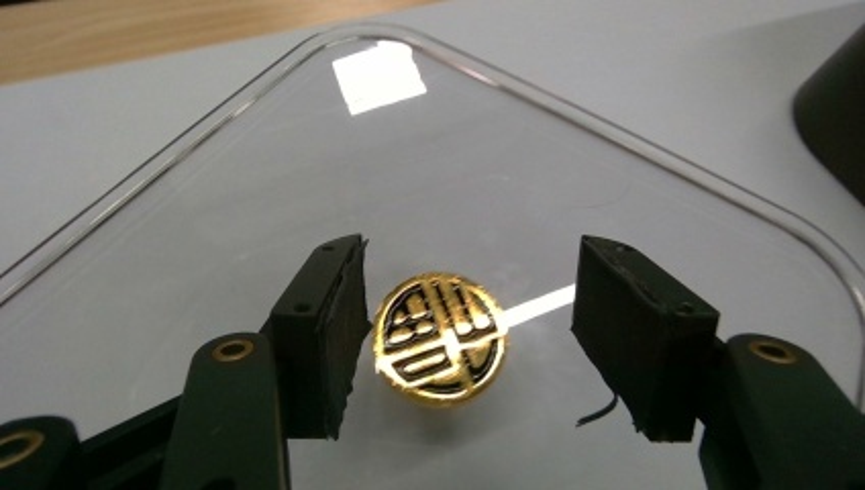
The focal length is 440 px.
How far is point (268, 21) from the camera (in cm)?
22.3
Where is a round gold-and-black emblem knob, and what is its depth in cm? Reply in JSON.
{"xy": [439, 337], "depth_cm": 10.7}
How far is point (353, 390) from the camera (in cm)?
13.4
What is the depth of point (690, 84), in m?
0.211
